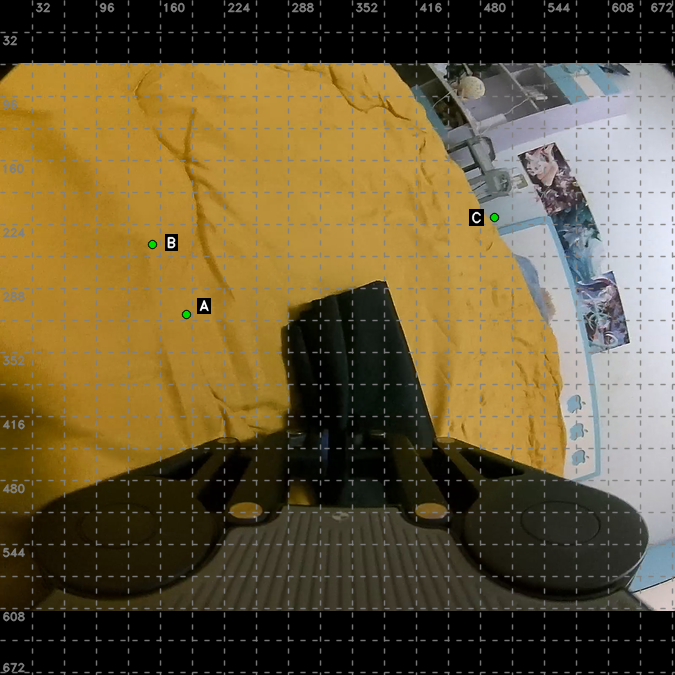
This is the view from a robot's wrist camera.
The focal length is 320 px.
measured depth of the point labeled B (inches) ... 3.7
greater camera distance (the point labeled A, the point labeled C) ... point labeled C
